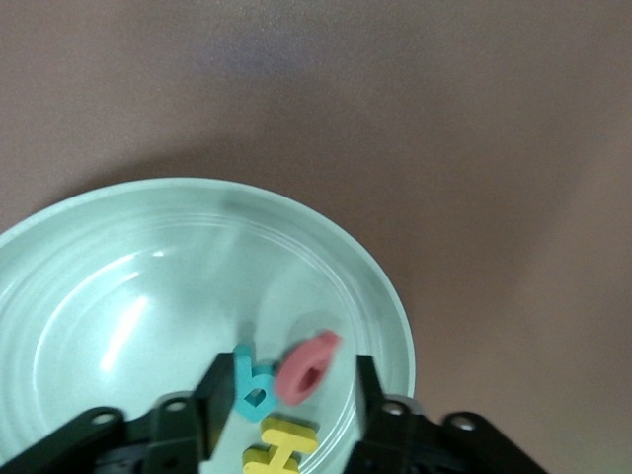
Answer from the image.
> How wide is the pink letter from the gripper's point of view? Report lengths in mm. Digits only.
20
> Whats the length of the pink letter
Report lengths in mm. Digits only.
39
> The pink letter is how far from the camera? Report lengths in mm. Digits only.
174
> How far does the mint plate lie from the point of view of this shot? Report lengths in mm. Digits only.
162
